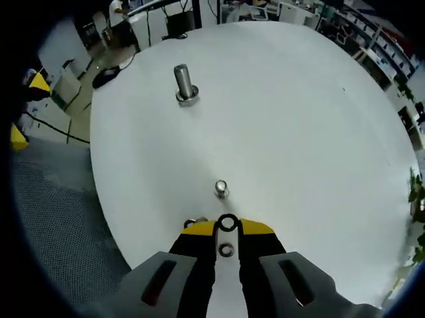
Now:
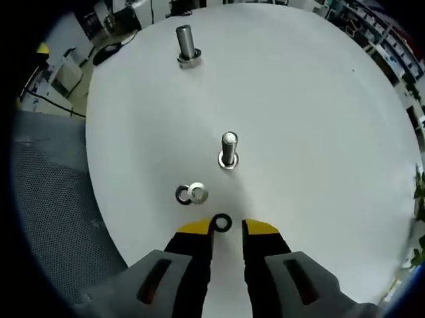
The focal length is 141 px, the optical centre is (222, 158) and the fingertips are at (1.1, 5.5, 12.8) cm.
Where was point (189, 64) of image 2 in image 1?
[188, 103]
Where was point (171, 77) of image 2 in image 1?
[170, 115]
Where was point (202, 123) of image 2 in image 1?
[202, 163]
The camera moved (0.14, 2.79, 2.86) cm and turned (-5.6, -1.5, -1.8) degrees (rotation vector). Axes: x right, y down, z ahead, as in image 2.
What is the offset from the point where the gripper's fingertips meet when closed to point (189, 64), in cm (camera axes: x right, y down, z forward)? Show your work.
In image 1: (188, 103)
Lens distortion: too large to triangulate
Estimated depth ≈ 16.6 cm
Right of the camera ≈ -4.8 cm
Down from the camera ≈ -13.6 cm
Offset = (right, down, depth) - fingertips = (-4.8, -13.6, 16.6) - (1.1, 5.5, 12.8) = (-5.9, -19.1, 3.8) cm
Would the fingertips close on that exact spot? no
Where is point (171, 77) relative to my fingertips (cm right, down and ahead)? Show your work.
In image 1: (170, 115)
Lens distortion: too large to triangulate
Estimated depth ≈ 16.9 cm
Right of the camera ≈ -7.4 cm
Down from the camera ≈ -11.8 cm
Offset = (right, down, depth) - fingertips = (-7.4, -11.8, 16.9) - (1.1, 5.5, 12.8) = (-8.5, -17.3, 4.1) cm
Would the fingertips close on that exact spot? no
